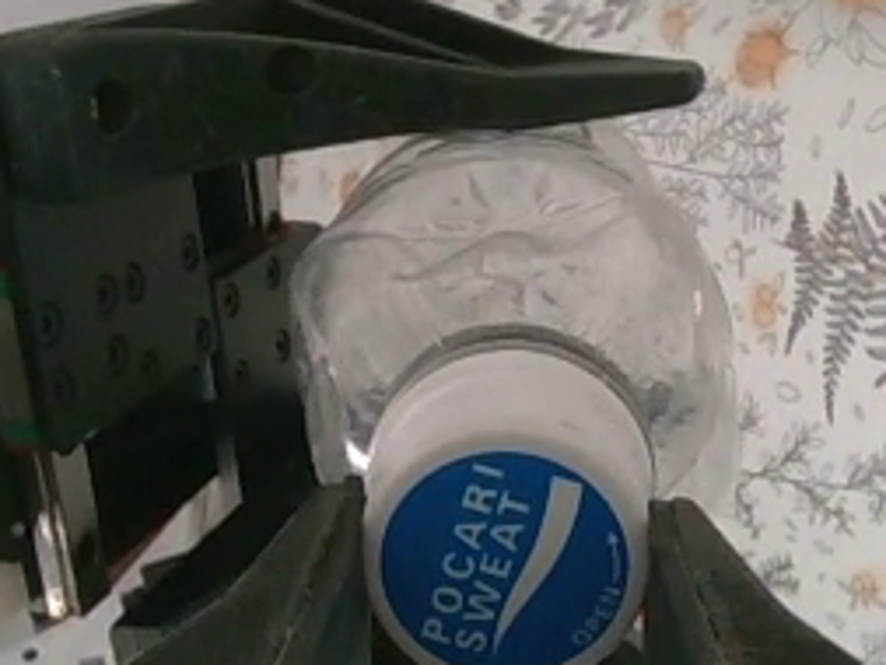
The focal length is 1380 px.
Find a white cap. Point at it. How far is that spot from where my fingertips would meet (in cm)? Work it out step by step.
Where the fingertips would meet: at (515, 518), depth: about 14.9 cm
White cap: at (499, 568), depth: about 13.3 cm
Ahead = object depth - fingertip depth = 13.3 - 14.9 = -1.6 cm
Right of the fingertips: about -0.1 cm
Down from the fingertips: about 0.3 cm
Distance = sqrt(ahead^2 + right^2 + down^2) = sqrt((-1.6)^2 + (-0.1)^2 + 0.3^2) = 1.6 cm
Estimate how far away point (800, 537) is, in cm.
44.5
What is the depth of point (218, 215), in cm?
26.2
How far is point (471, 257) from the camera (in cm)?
17.6
